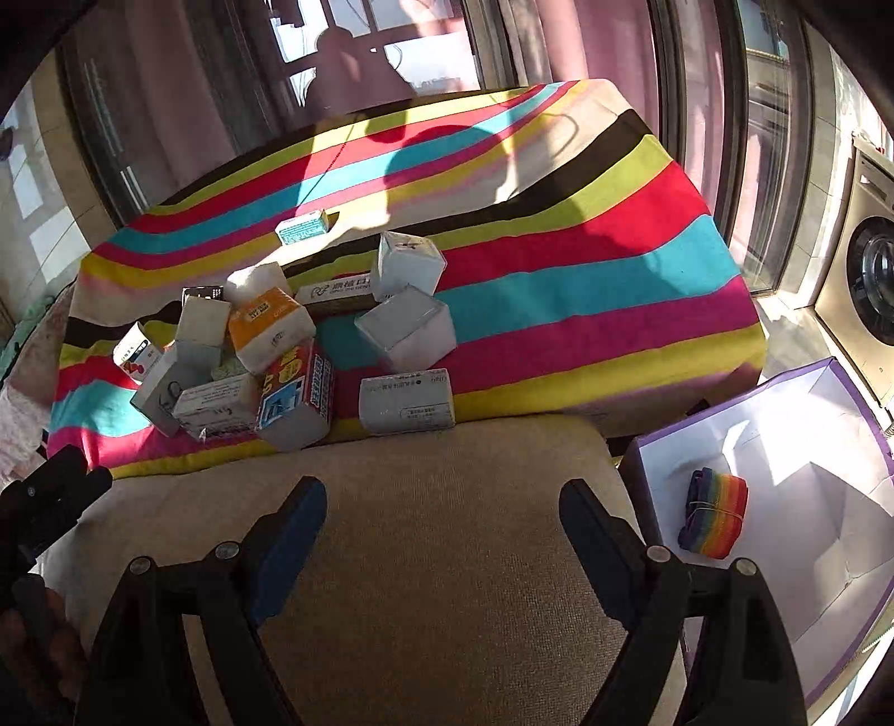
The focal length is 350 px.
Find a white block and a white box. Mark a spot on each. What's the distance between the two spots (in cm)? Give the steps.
White block: at (405, 401), depth ≈ 15.9 cm
White box: at (411, 331), depth ≈ 17.8 cm
Gap in the image plane ≈ 3.6 cm
Depth gap = 17.8 − 15.9 = 1.9 cm
Total distance = √(gap in the image plane² + depth gap²) = √(3.6² + 1.9²) = 4.1 cm
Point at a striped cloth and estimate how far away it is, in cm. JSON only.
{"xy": [594, 291], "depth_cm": 21.9}
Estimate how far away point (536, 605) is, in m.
0.098
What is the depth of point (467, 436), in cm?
16.5
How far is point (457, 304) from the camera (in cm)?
23.6
